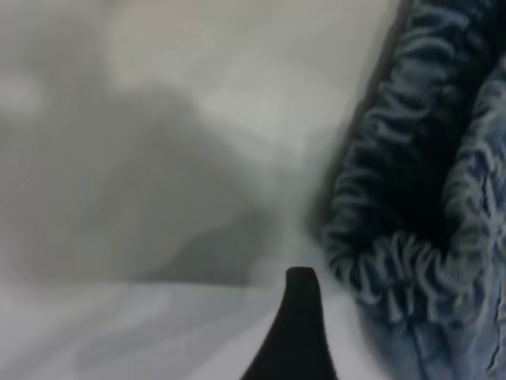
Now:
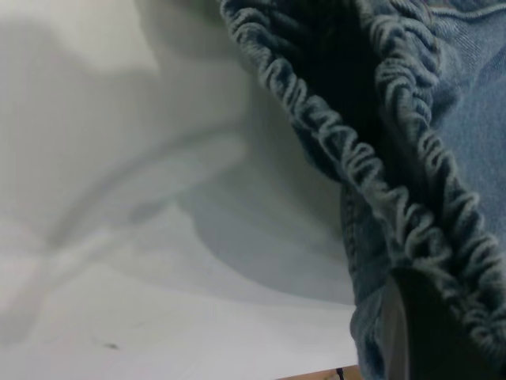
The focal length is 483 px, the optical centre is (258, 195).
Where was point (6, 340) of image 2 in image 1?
out of view
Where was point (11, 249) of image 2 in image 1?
out of view
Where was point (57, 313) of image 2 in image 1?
out of view
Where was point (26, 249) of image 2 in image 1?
out of view
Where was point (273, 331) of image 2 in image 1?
out of view
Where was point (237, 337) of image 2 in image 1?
out of view
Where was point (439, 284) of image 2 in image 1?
on the gripper
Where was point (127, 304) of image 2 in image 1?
out of view
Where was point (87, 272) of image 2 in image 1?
out of view
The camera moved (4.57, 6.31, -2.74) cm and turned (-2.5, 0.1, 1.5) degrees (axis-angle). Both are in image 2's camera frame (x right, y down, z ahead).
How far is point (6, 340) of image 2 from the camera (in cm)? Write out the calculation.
Same point in image 1: out of view, so can't triangulate
Depth by eye ~ 18.4 cm
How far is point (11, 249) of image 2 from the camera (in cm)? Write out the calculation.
Same point in image 1: out of view, so can't triangulate
Depth by eye ~ 17.0 cm
